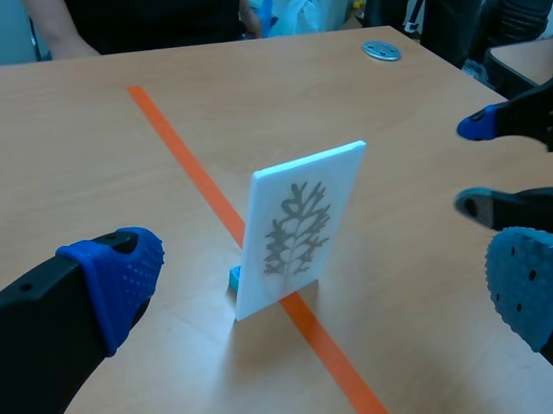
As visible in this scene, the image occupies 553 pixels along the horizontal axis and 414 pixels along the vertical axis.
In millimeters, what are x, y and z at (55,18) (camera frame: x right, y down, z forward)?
(-391, -335, 756)

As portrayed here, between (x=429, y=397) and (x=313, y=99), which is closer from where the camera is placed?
(x=429, y=397)

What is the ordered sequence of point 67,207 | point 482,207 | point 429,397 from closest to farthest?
point 482,207 → point 429,397 → point 67,207

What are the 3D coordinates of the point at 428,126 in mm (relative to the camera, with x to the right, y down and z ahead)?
(220, -117, 592)

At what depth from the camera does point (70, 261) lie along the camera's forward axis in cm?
8.4

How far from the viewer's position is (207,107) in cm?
53.9

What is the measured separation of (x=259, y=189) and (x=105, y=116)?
13.13 inches

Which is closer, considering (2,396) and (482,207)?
(2,396)

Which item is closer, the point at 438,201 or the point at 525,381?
the point at 525,381

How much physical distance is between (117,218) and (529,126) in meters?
0.370

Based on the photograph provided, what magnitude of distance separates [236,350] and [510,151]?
1.620 feet

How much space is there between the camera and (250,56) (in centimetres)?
65.7

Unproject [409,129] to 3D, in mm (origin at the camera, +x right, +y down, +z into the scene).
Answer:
(188, -109, 578)

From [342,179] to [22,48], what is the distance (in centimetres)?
95.8

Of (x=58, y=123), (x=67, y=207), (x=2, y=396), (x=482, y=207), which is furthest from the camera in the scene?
(x=58, y=123)

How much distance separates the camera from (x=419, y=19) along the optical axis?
163.1cm

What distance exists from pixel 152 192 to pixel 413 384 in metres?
0.299

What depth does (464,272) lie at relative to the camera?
15.86 inches

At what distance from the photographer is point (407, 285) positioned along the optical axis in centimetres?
38.2

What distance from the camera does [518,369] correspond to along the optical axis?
1.092 feet

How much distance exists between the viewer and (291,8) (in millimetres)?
1822

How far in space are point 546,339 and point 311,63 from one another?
0.644m

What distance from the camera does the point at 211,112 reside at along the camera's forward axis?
534 millimetres
